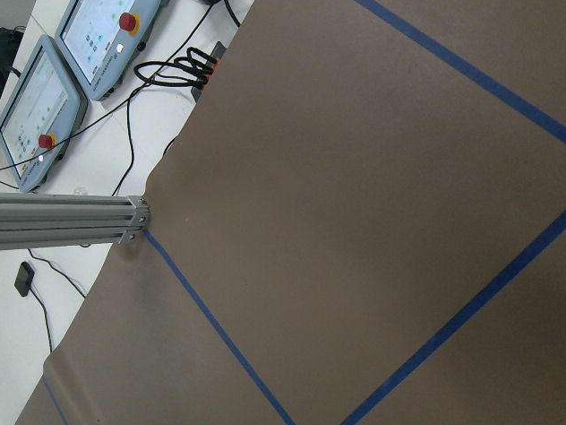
Pixel (270, 224) sits 481 mm from the camera.
The direct distance between pixel (270, 224) and pixel (90, 326) works out to 392 mm.
The distance from the camera to pixel (544, 281) is 335 mm.
Of pixel (131, 78) and pixel (90, 326), the one farther from the camera is pixel (131, 78).
The front-to-back separation from pixel (99, 229) back to pixel (72, 182) is 340 mm.
Relative to the camera, pixel (190, 287) sits at a depth of 549 mm.
As the crow flies, pixel (544, 281) to pixel (72, 182) is 873 mm.
